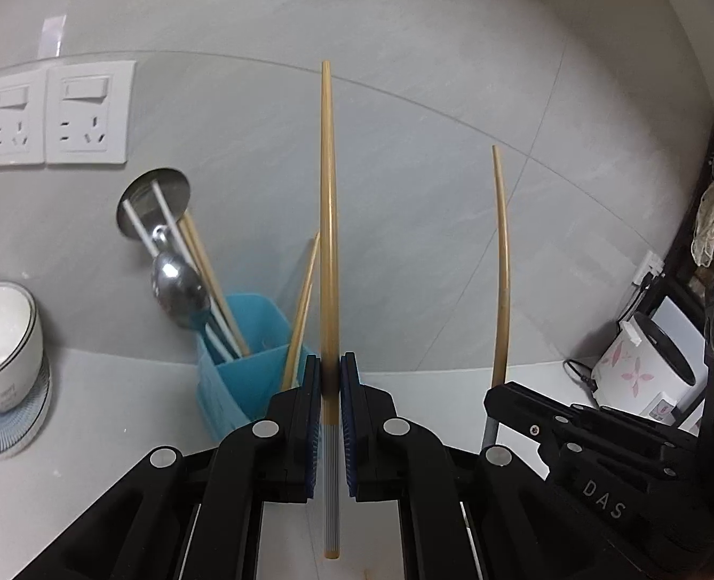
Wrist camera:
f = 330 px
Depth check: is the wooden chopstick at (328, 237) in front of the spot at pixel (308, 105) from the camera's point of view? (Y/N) Y.
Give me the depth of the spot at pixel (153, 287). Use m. It's 0.189 m away.
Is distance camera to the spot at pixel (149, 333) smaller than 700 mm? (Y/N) Y.
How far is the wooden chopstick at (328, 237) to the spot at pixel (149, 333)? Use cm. Straight line: 25.9 cm.
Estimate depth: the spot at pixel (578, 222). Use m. Around 0.366 m.
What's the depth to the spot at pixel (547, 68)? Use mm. I'd estimate 233 mm.
